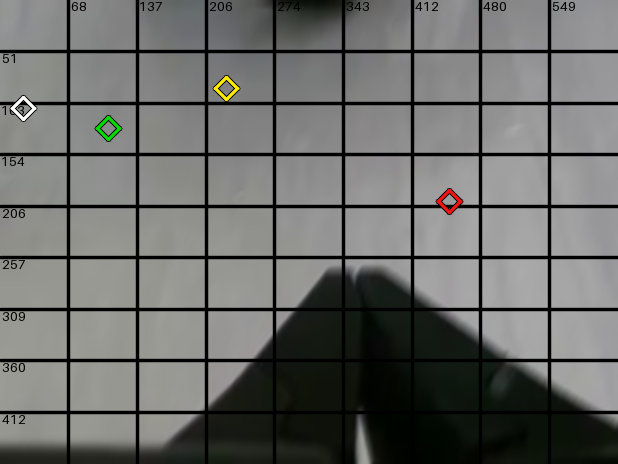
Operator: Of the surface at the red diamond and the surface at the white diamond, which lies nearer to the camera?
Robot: the surface at the red diamond
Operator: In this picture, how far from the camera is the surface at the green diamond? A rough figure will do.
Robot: 0.27 m
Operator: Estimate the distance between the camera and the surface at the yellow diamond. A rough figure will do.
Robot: 0.27 m
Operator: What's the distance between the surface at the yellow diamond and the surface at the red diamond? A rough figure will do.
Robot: 0.10 m
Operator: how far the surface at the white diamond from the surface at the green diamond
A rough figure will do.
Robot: 0.04 m
